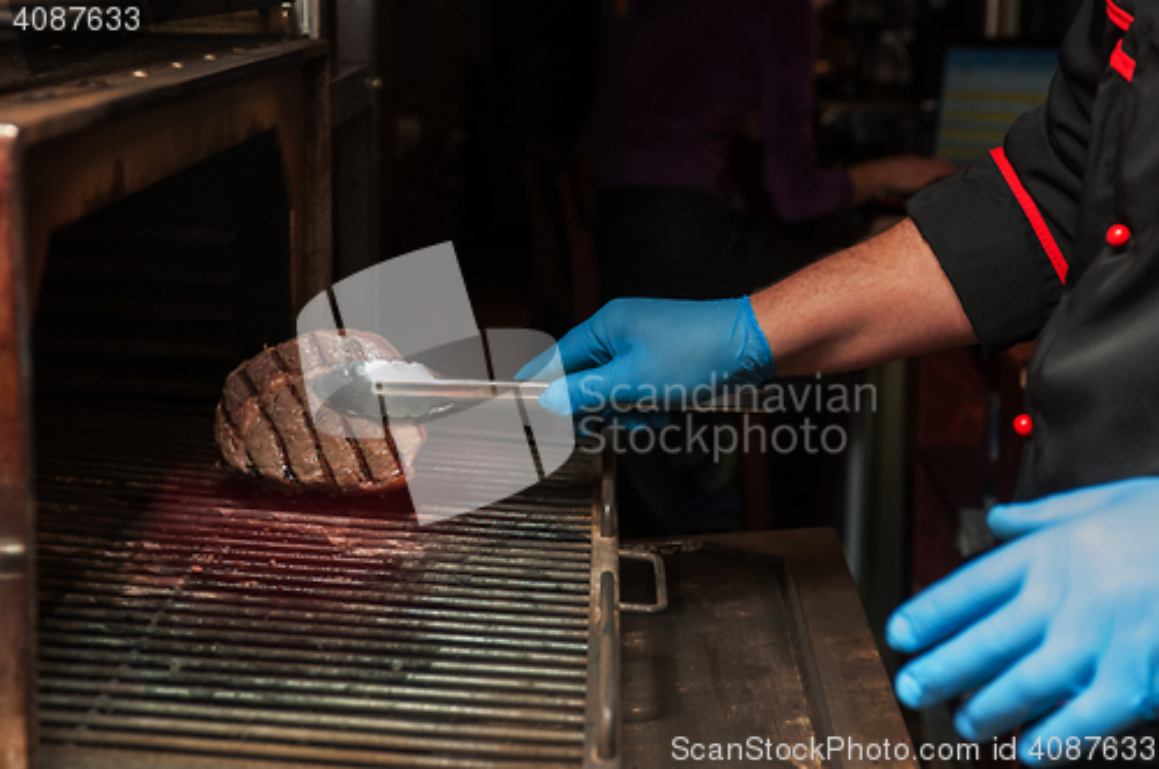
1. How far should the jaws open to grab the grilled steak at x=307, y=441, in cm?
10.3 centimetres.
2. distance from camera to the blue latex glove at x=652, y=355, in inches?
37.5 inches.
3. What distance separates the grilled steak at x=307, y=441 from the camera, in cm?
97.4 centimetres.
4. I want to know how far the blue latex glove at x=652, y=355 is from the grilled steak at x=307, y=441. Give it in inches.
8.8 inches.
